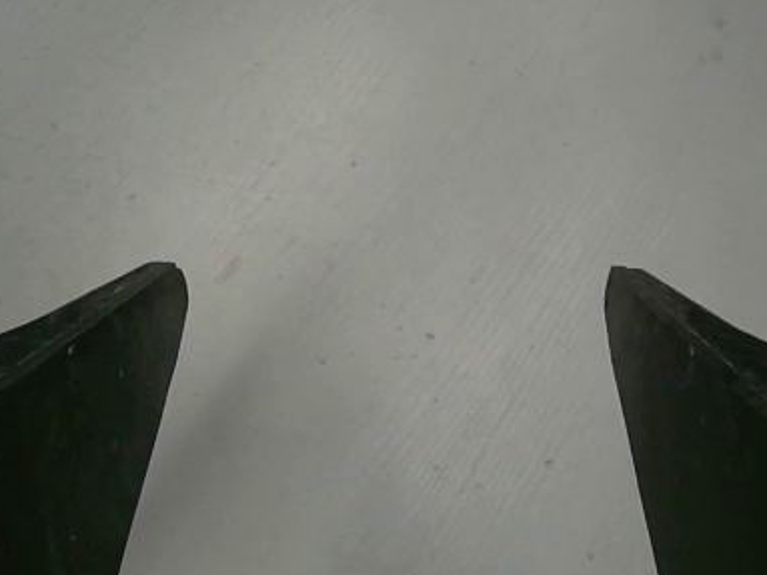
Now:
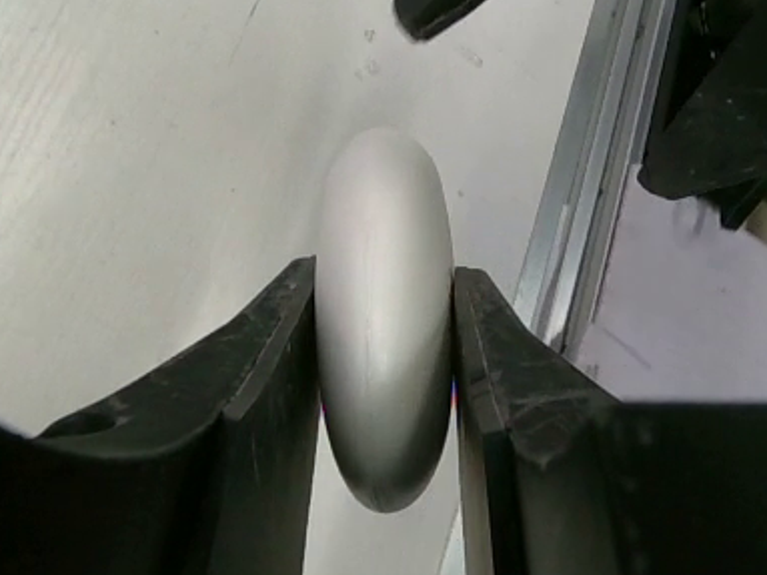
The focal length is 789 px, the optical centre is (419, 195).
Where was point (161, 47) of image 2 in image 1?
[524, 4]
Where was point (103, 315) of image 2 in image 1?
[432, 227]
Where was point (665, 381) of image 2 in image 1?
out of view
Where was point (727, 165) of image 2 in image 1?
moved
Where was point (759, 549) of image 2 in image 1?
on the gripper
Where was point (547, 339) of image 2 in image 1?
out of view
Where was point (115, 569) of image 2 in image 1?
on the gripper
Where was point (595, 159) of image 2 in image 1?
out of view
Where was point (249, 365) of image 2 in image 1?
on the gripper
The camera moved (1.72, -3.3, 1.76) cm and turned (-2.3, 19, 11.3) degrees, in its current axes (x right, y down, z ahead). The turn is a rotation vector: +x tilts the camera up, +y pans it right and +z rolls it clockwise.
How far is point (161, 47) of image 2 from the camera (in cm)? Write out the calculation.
Same point in image 1: (524, 4)
Lens distortion: small
Corrected for the turn = (524, 4) rotated by (2.3, -19, -11.3) degrees = (217, -25)
Parallax in y = -25 − 47 = -72 px
Pixels from centre = -25 − 195 = -220 px
Depth = (focal length × move down − pixels from centre × move ahead) / parallax = (789 × (-3.3) − (-220) × 1.76) / (-72) = (-2603.7 − (-387.2)) / (-72) = -2216.5 / (-72) = 30.8 cm
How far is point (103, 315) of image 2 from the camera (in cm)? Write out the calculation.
Same point in image 1: (432, 227)
Lens distortion: small
Corrected for the turn = (432, 227) rotated by (2.3, -19, -11.3) degrees = (167, 220)
Parallax in y = 220 − 315 = -95 px
Pixels from centre = 220 − 195 = 25 px
Depth = (focal length × move down − pixels from centre × move ahead) / parallax = (789 × (-3.3) − 25 × 1.76) / (-95) = (-2603.7 − 44) / (-95) = -2647.7 / (-95) = 27.9 cm
